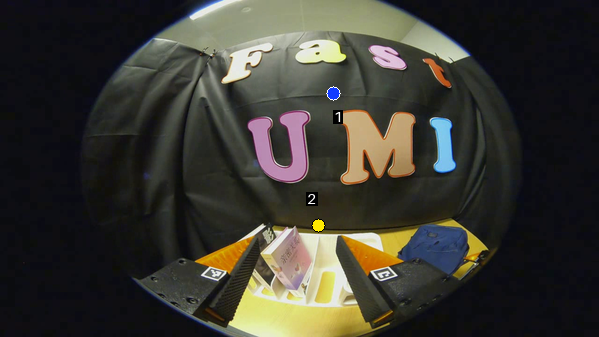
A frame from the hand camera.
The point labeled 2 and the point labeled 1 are 70.2 cm apart.
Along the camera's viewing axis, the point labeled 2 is 70.5 cm out.
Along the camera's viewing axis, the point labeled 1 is 53.1 cm out.
